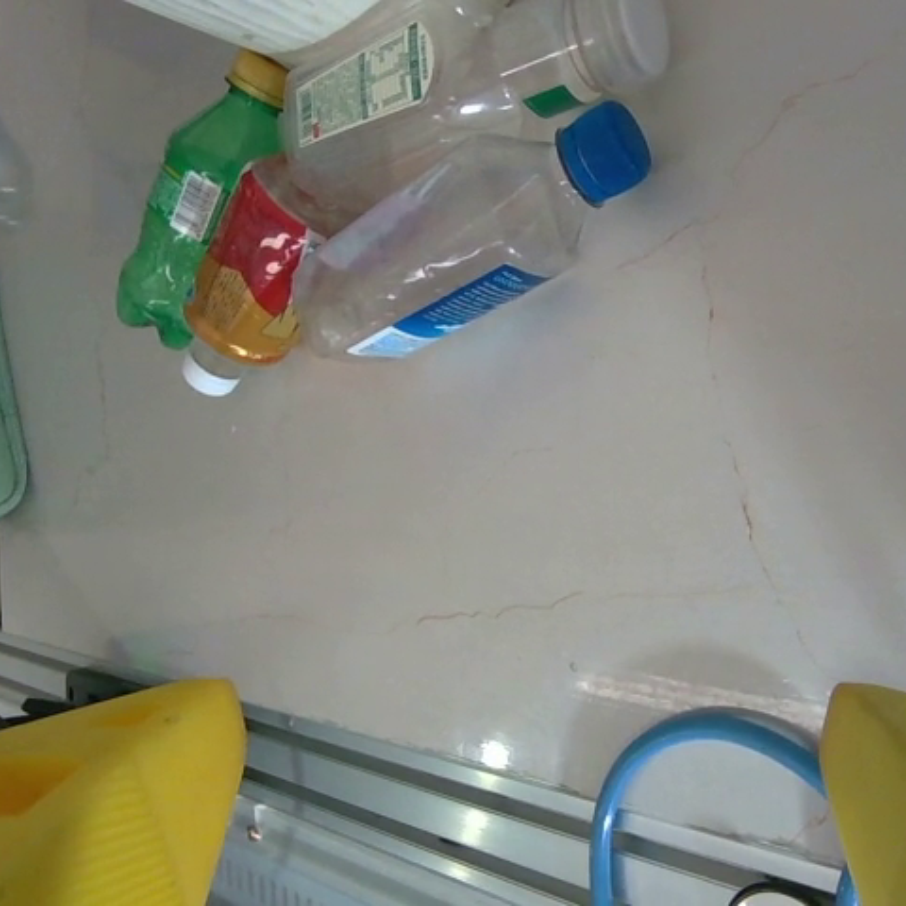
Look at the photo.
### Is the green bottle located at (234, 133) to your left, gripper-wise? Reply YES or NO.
YES

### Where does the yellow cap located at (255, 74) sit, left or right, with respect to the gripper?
To reach the yellow cap located at (255, 74), the hand has to go left.

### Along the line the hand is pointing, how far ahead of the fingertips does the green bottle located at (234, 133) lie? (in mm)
Along where the gripper points, the separation between its tips and the green bottle located at (234, 133) is 331 mm.

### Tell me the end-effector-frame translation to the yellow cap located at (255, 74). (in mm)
Using the gripper's own axes, the move from the fingertips to the yellow cap located at (255, 74) is 135 mm left, 76 mm up and 334 mm forward.

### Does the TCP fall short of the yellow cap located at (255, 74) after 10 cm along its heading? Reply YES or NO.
YES

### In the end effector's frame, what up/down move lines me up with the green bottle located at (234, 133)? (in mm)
For the arm to point straight at the green bottle located at (234, 133), its up/down shift in the end effector's frame is 50 mm up.

